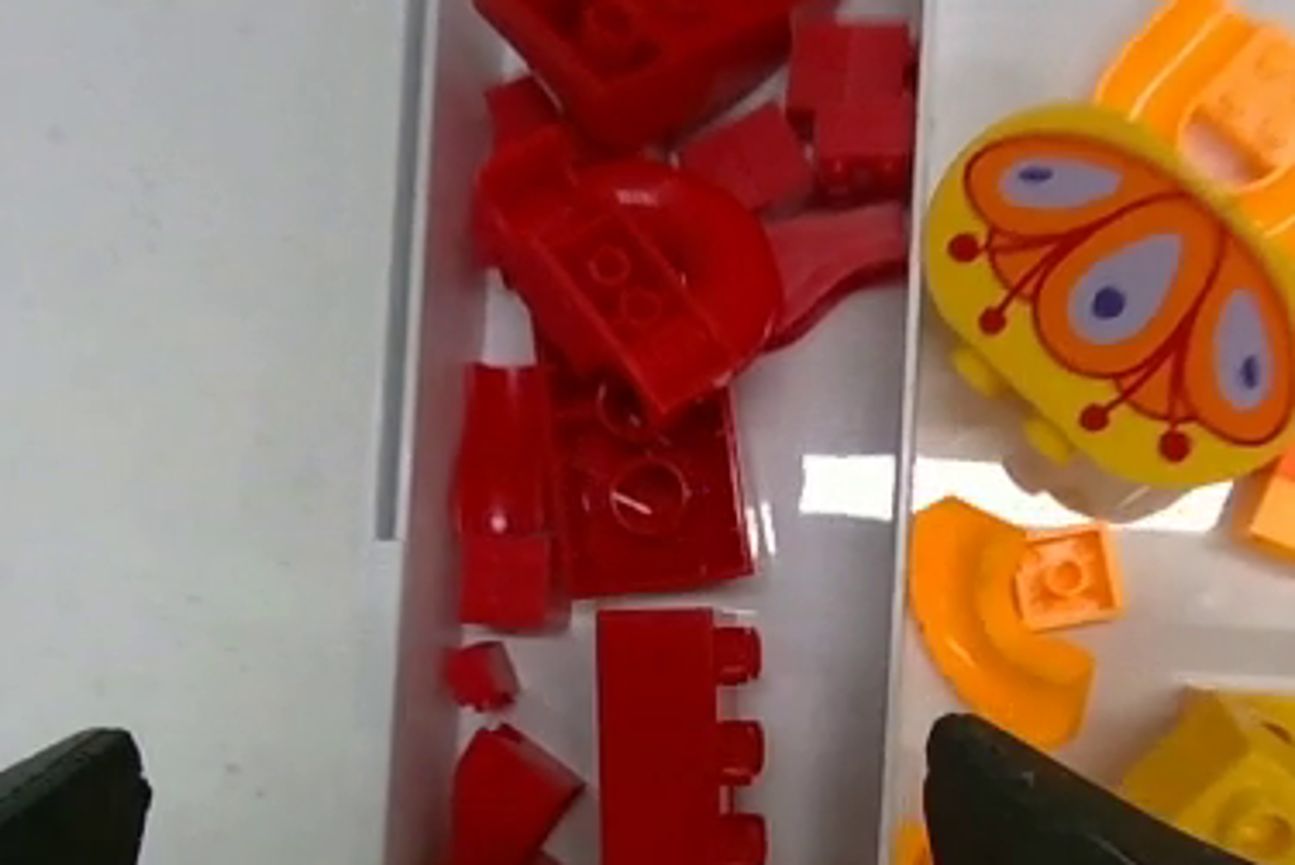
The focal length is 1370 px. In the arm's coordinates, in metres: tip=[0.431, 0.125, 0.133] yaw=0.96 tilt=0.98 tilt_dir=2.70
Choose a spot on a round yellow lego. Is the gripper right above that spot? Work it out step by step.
Round yellow lego: pixel (1110, 291)
Going straight down, the gripper lands at: (652, 731)
Gap right in the image ≈ 0.070 m
Gap up in the image ≈ 0.062 m
Image right, in the arm's axes = (cos(yaw), sin(yaw)) = (cos(0.96), sin(0.96)) = (0.574, 0.819)
Image up, in the arm's axes = (-sin(yaw), cos(yaw)) = (-0.819, 0.574)
Move = gap right * image right + gap up * image up = 0.070 * (0.574, 0.819) + 0.062 * (-0.819, 0.574) = (-0.011, 0.093) m
New position = tip + move = (0.431, 0.125) + (-0.011, 0.093) = (0.420, 0.218) m
Distance to move = sqrt((-0.011)^2 + 0.093^2) = 0.094 m
Lined up (within 0.02 m)? 0.094 >= 0.02, so no
